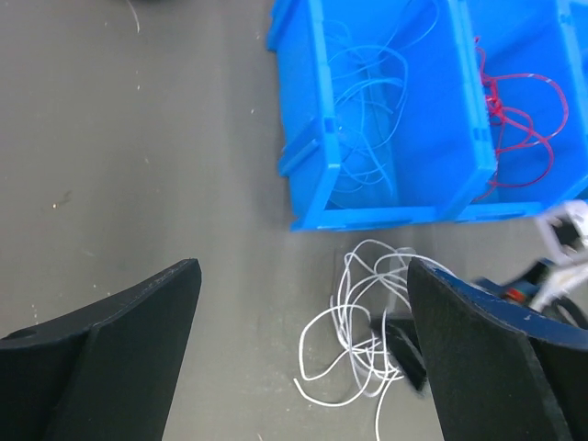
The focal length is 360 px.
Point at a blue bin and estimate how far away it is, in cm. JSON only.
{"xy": [366, 165], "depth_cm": 39.1}
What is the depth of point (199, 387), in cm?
30.1
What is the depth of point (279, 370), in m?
0.33
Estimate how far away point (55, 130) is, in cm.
29.1
